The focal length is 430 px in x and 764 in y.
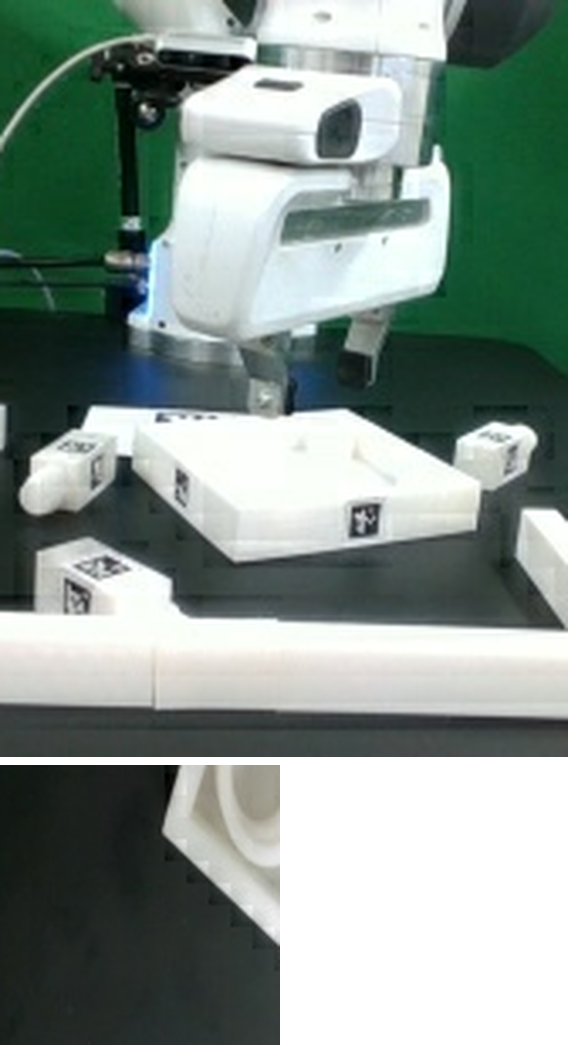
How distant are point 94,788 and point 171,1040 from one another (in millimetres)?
64

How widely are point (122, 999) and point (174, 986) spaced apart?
2.2 cm

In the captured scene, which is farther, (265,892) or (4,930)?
(4,930)

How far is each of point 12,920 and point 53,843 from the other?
0.080 feet

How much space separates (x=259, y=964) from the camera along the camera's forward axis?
170mm

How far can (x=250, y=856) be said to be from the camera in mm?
147

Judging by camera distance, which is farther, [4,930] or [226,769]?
[4,930]

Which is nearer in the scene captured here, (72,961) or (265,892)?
(265,892)

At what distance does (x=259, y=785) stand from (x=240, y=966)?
1.60 inches

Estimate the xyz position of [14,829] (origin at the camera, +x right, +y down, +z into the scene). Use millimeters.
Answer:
(-47, -16, 174)

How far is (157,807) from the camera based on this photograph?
16.7 centimetres

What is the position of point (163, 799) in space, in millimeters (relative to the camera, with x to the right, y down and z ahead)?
(9, -22, 167)

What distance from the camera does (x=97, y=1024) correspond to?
18.0 cm

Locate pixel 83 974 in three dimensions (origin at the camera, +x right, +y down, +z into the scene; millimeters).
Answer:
(-23, 16, 178)

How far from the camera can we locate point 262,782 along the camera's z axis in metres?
0.160

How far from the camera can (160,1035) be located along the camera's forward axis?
7.00 inches

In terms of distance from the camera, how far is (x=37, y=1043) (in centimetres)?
18.3

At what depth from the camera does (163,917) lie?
172 mm

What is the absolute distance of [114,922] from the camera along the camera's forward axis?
6.86 inches

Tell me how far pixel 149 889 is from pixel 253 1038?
0.055 m
